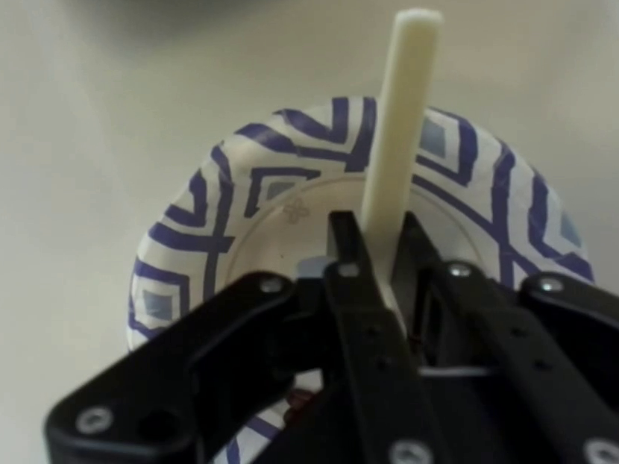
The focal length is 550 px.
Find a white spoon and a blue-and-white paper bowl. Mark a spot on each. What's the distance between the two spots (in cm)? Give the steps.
White spoon: pixel (400, 114), depth ≈ 14.2 cm
Blue-and-white paper bowl: pixel (180, 240), depth ≈ 17.5 cm
Gap across the image ≈ 7.2 cm
Depth gap = 17.5 − 14.2 = 3.3 cm
Total distance = √(gap across the image² + depth gap²) = √(7.2² + 3.3²) = 7.9 cm
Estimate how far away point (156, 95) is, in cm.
21.0
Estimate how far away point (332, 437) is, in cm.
8.2
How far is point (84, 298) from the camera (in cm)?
21.8
